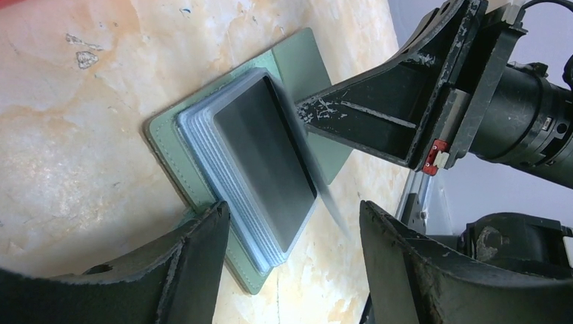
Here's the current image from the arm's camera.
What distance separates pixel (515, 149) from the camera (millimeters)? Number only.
189
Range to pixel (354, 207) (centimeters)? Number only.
29.5
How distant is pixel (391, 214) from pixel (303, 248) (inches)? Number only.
7.8
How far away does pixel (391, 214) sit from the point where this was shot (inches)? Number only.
15.0
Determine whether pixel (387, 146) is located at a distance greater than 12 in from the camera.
no
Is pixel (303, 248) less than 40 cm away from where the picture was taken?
yes
